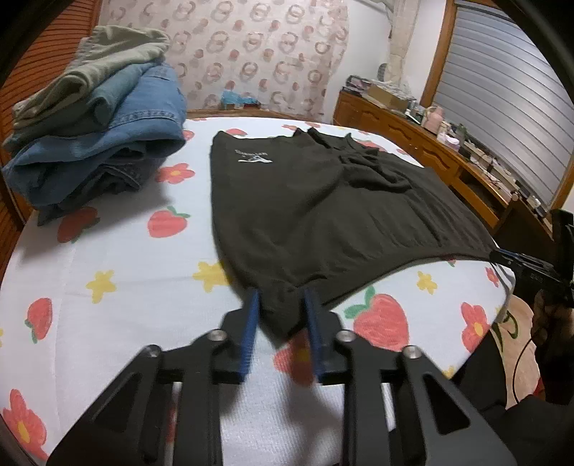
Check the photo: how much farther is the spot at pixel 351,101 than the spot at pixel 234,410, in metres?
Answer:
1.58
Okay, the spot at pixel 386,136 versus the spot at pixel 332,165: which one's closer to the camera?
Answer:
spot at pixel 332,165
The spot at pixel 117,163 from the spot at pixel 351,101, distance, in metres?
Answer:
2.10
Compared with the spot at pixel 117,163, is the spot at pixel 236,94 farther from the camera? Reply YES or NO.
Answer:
YES
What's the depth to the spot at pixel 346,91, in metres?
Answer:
1.69
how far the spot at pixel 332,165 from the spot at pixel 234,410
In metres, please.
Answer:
0.25
